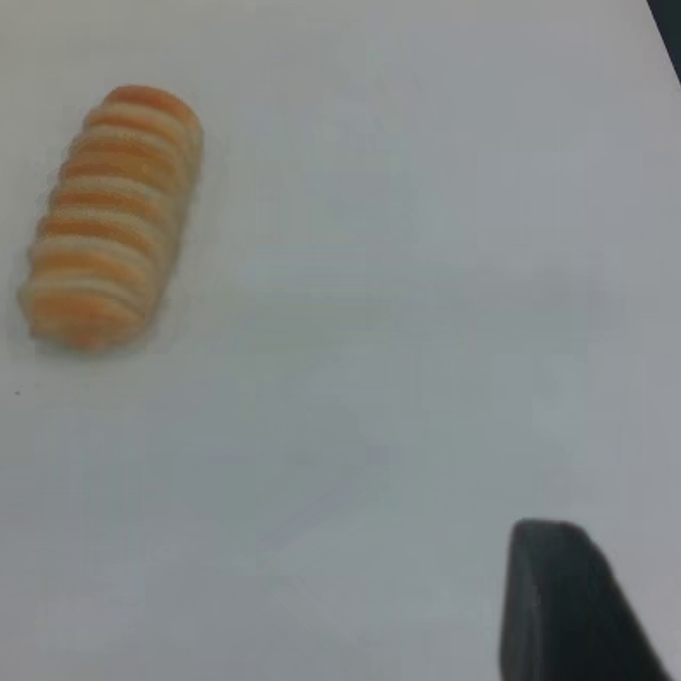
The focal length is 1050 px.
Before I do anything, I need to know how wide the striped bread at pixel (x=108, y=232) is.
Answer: Around 0.063 m across.
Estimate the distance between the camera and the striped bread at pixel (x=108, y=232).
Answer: Roughly 0.473 m.
